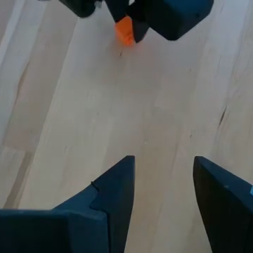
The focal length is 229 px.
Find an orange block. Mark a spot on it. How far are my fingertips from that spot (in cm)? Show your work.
Where the fingertips would meet: at (164, 168), depth: about 11.0 cm
Orange block: at (124, 31), depth: about 31.1 cm
Ahead = object depth - fingertip depth = 31.1 - 11.0 = 20.1 cm
Right of the fingertips: about -3.5 cm
Down from the fingertips: about -15.1 cm
Straight-line distance = sqrt(ahead^2 + right^2 + down^2) = sqrt(20.1^2 + (-3.5)^2 + (-15.1)^2) = 25.4 cm
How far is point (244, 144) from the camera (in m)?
0.327
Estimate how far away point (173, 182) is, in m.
0.319
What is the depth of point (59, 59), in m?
0.325
